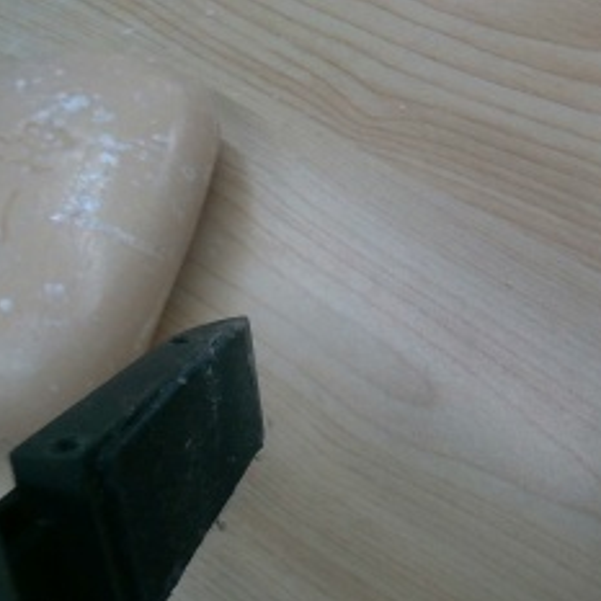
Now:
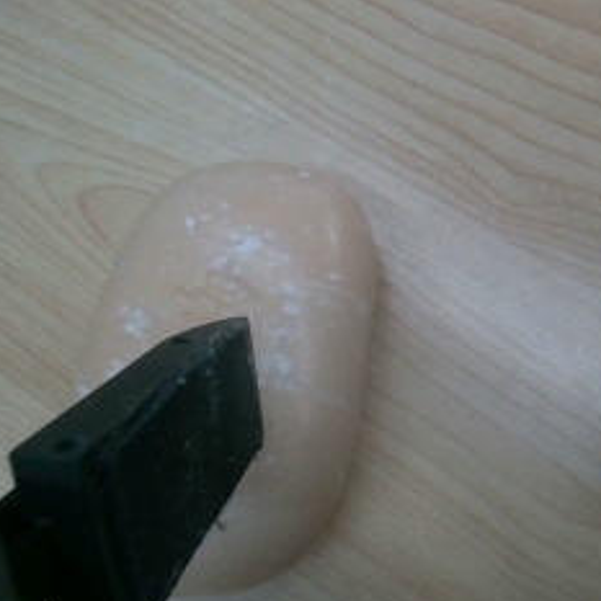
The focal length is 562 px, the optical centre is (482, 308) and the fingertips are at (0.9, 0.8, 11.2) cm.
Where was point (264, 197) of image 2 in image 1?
[101, 69]
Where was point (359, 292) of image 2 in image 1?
[186, 158]
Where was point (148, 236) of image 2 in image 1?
out of view
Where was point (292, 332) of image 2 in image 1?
[104, 178]
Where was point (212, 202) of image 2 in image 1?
[48, 69]
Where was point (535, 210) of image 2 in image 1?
[390, 123]
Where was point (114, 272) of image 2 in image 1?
out of view
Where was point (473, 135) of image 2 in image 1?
[340, 62]
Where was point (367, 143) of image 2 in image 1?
[237, 64]
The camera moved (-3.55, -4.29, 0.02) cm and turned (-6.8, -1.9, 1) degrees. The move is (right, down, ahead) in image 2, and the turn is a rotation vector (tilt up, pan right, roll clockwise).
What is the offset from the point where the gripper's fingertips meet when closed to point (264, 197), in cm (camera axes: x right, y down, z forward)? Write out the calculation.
Match in image 1: (101, 69)
Lens distortion: small
Without the rotation = (101, 69) rotated by (6.8, 1.9, -1) degrees = (101, -1)
Disparity in y = -1 − 197 = -198 px
Pixels from centre = -1 − 308 = -309 px
Depth = (focal length × move down − pixels from centre × move ahead) ÷ disparity = (562 × (-4.29) − (-309) × 0.02) ÷ (-198) = (-2410.98 − (-6.18)) ÷ (-198) = -2404.8 ÷ (-198) = 12.1 cm
Right of the camera = (x − centre x) × depth ÷ focal length = (264 − 482) × 12.1 ÷ 562 = -4.7 cm
Down from the camera = (y − centre y) × depth ÷ focal length = (197 − 308) × 12.1 ÷ 562 = -2.4 cm
From the fingertips = (right, down, depth) − fingertips = (-4.7, -2.4, 12.1) − (0.9, 0.8, 11.2) = (-5.6, -3.2, 0.9) cm
Would the fingertips close on that exact spot? no
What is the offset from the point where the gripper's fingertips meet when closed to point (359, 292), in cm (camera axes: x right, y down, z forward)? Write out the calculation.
Match in image 1: (186, 158)
Lens distortion: small
Without the rotation = (186, 158) rotated by (6.8, 1.9, -1) degrees = (195, 92)
Disparity in y = 92 − 292 = -200 px
Pixels from centre = 92 − 308 = -216 px
Depth = (focal length × move down − pixels from centre × move ahead) ÷ disparity = (562 × (-4.29) − (-216) × 0.02) ÷ (-200) = (-2410.98 − (-4.32)) ÷ (-200) = -2406.66 ÷ (-200) = 12.0 cm
Right of the camera = (x − centre x) × depth ÷ focal length = (359 − 482) × 12.0 ÷ 562 = -2.6 cm
Down from the camera = (y − centre y) × depth ÷ focal length = (292 − 308) × 12.0 ÷ 562 = -0.3 cm
From the fingertips = (right, down, depth) − fingertips = (-2.6, -0.3, 12.0) − (0.9, 0.8, 11.2) = (-3.5, -1.1, 0.8) cm
Would the fingertips close on that exact spot? maybe
